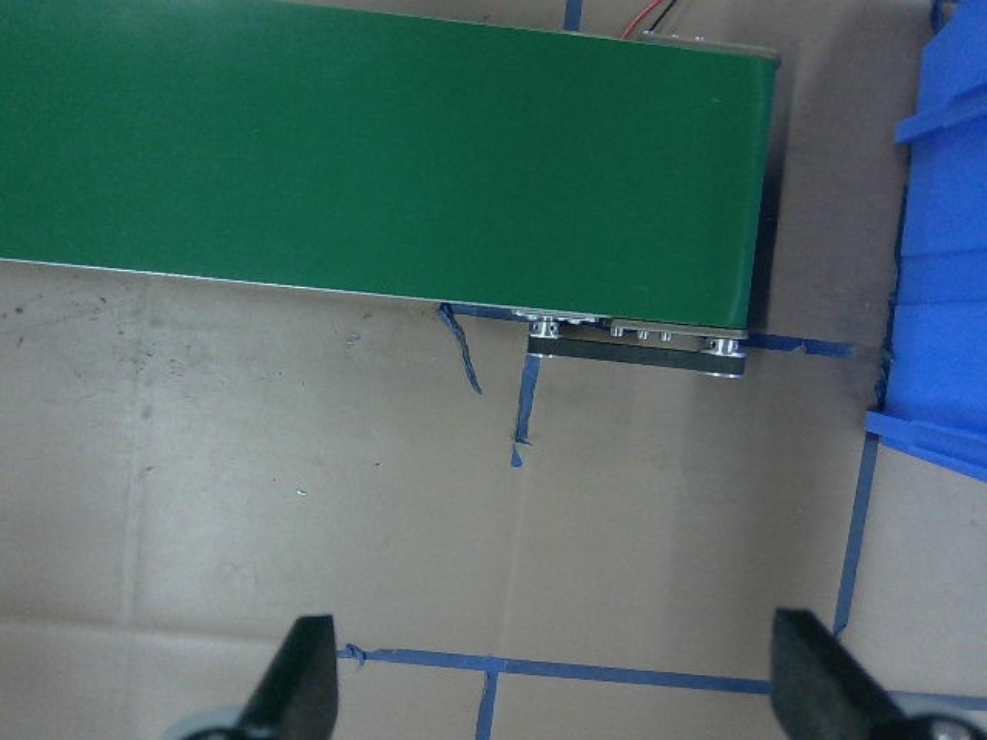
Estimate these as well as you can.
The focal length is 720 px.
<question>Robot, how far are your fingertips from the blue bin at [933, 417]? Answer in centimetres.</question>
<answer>My estimate: 36.3 centimetres.</answer>
